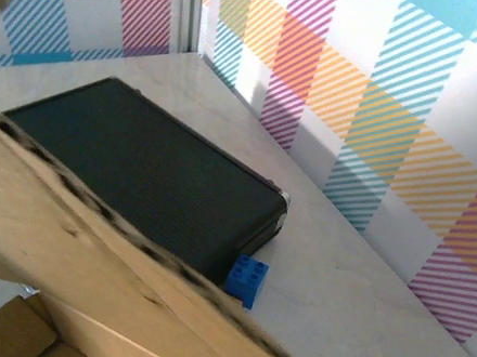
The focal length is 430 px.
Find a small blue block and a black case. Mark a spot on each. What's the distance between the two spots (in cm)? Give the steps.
Small blue block: at (245, 279), depth ≈ 40.9 cm
Black case: at (146, 184), depth ≈ 42.6 cm
Gap in the image plane ≈ 13.7 cm
Depth gap = 42.6 - 40.9 = 1.7 cm
Straight-line distance = √(gap in the image plane² + depth gap²) = √(13.7² + 1.7²) = 13.8 cm
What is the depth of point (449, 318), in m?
0.466
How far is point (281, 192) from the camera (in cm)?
46.2
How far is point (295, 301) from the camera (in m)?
0.452
